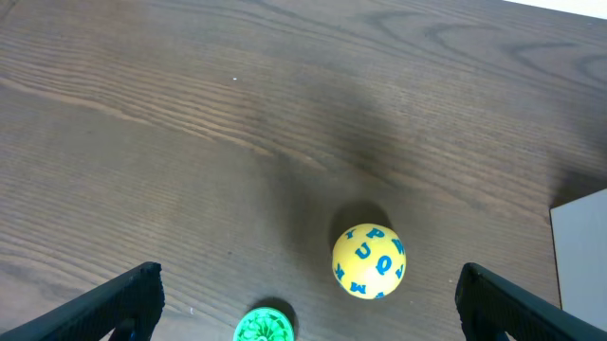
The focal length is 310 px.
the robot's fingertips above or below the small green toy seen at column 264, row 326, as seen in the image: Above
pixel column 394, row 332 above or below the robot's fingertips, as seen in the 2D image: Below
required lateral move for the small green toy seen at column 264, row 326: Left
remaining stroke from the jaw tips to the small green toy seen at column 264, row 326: 10.8 cm
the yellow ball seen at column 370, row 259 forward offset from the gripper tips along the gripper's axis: 12.2 cm
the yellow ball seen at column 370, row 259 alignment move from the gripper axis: 5.3 cm to the right, then 10.2 cm down
